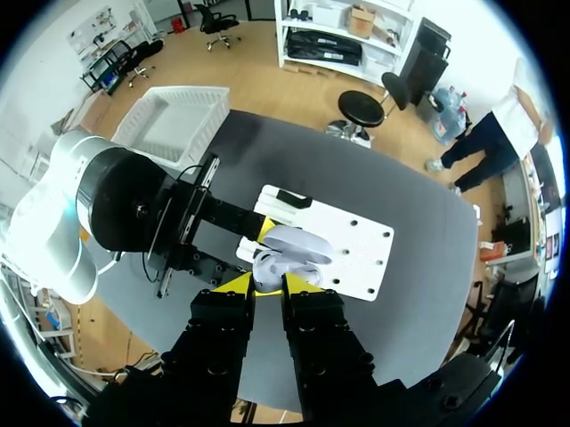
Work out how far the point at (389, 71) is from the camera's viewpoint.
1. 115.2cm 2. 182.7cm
1
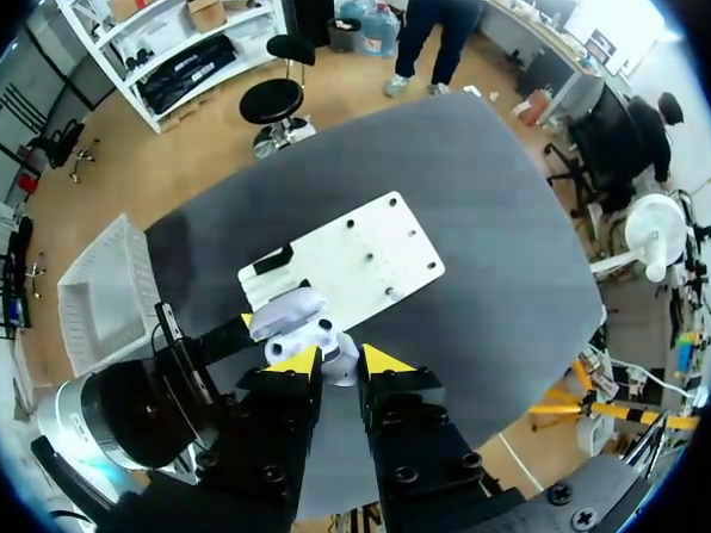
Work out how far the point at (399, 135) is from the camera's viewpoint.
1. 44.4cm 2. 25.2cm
1
